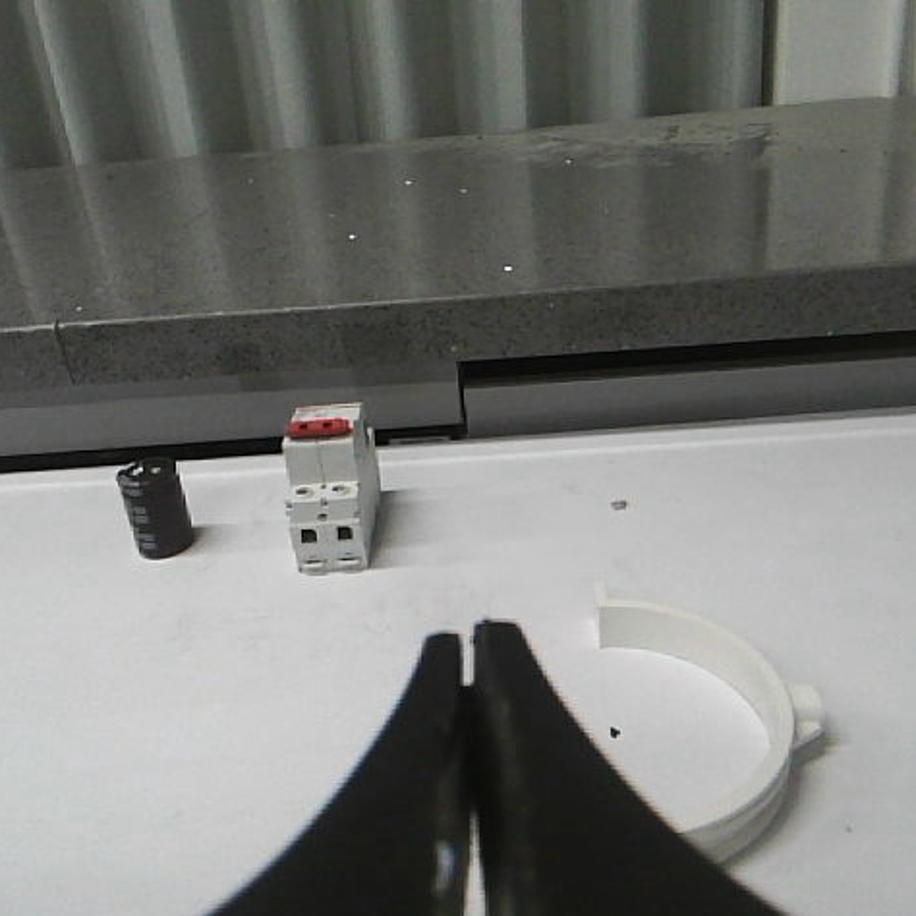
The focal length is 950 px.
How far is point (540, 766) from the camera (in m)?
0.08
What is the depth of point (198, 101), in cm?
99.5
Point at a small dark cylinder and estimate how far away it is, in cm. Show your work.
Position in the image: (149, 484)
Edges: (143, 461), (169, 556)
Apparent size = √((169 - 143)² + (556 - 461)²) = 98 px
Physical size ≈ 5.1 cm
Depth = focal length · physical size / apparent size = 950 · 5.1 / 98 = 49.4 cm
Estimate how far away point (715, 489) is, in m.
0.51
